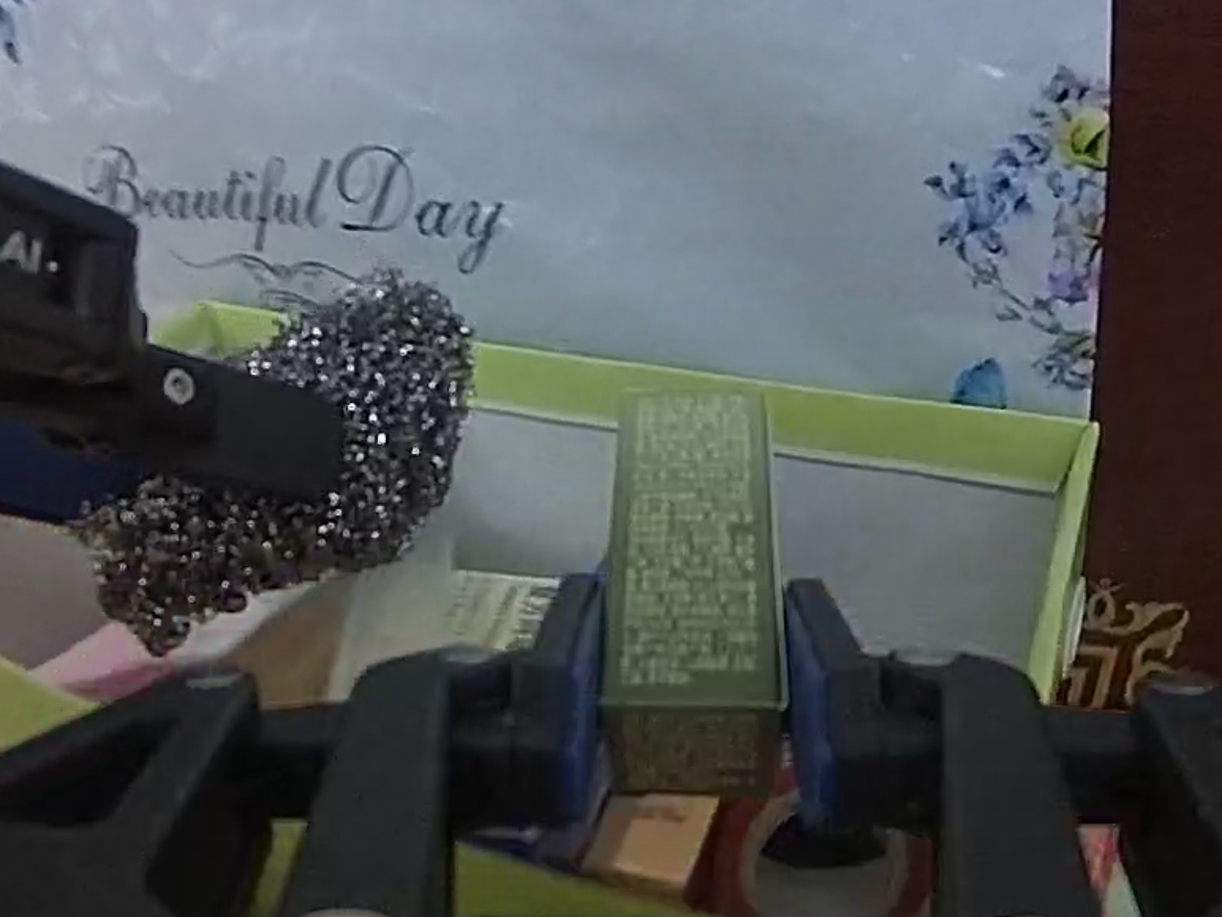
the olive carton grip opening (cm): 2.0
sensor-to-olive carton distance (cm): 13.1
